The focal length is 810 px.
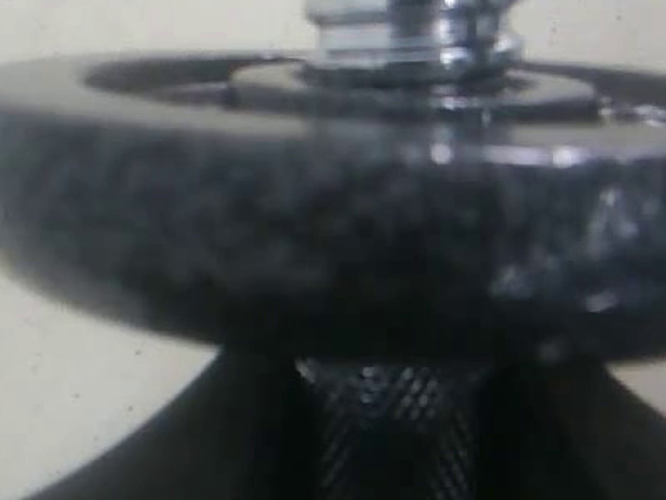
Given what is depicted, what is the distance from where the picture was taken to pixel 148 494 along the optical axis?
2.78 inches

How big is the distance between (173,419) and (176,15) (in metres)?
0.170

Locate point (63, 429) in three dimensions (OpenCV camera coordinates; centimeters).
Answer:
(-7.4, 4.9, 23.7)

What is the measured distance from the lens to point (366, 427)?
9.1cm

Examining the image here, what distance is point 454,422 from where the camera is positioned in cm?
9.2

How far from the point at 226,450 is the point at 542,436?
0.101 feet

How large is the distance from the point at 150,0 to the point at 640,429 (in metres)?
0.194

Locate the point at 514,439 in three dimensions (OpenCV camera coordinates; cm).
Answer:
(2.0, 2.1, 9.2)

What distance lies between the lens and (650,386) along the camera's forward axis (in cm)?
18.7

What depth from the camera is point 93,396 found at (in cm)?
23.5

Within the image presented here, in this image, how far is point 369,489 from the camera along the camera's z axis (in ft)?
0.304

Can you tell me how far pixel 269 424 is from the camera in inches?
3.34

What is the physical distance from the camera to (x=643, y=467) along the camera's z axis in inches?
2.81

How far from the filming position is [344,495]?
0.094 meters

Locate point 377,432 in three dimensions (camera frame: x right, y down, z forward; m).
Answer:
(0.005, 0.020, 0.091)

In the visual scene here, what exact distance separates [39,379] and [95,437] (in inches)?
1.00
